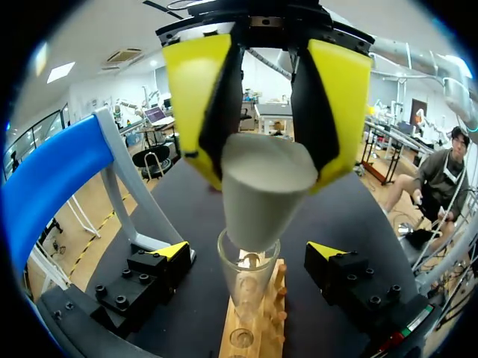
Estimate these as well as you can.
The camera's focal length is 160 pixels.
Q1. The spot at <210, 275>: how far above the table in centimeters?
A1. 0

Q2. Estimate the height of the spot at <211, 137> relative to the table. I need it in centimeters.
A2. 23

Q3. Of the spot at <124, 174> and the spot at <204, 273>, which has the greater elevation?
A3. spot at <124, 174>

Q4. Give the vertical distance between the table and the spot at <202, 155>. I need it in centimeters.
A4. 23

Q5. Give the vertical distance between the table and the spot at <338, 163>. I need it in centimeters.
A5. 22

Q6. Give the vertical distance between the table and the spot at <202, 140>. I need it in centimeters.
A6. 23

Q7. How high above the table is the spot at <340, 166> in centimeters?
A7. 22

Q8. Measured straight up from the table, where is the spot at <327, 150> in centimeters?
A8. 23

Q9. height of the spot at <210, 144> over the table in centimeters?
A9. 23

